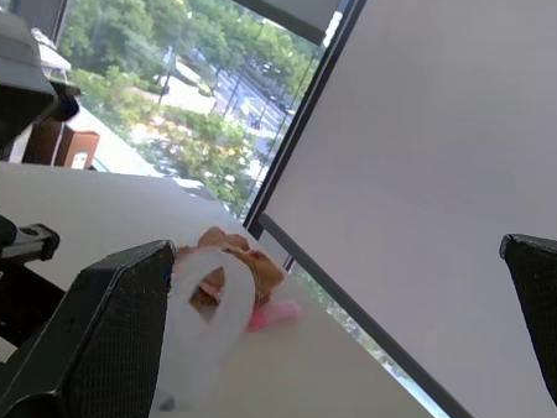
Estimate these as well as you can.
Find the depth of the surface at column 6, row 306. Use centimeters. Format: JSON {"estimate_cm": 16.9}
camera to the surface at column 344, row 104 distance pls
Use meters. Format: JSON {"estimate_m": 1.014}
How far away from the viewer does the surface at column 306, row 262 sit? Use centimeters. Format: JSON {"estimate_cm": 106.5}
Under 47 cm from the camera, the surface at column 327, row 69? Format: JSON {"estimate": false}
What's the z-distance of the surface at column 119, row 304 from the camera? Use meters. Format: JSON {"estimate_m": 0.074}
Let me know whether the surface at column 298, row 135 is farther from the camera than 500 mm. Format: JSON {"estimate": true}
